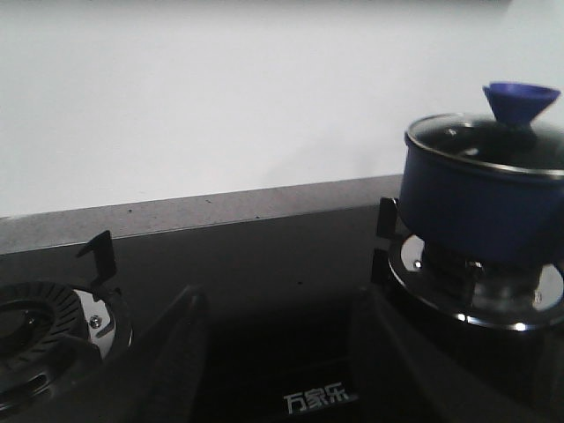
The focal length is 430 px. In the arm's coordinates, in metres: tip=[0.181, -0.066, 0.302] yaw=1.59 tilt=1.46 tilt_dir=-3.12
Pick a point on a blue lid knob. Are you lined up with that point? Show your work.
Blue lid knob: at (515, 103)
Where the gripper would land if lowered straight down: below the picture
Offset right in the picture ≈ 0.191 m
Offset up in the picture ≈ 0.257 m
Picture right, in the arm's axes = (cos(yaw), sin(yaw)) = (cos(1.59), sin(1.59)) = (-0.019, 1.000)
Picture up, in the arm's axes = (-sin(yaw), cos(yaw)) = (-1.000, -0.019)
Move = offset right * picture right + offset up * picture up = 0.191 * (-0.019, 1.000) + 0.257 * (-1.000, -0.019) = (-0.261, 0.186) m
Goal = tip + move = (0.181, -0.066) + (-0.261, 0.186) = (-0.080, 0.120) m
Distance to move = sqrt((-0.261)^2 + 0.186^2) = 0.320 m
Lined up (within 0.02 m)? 0.320 >= 0.02, so no
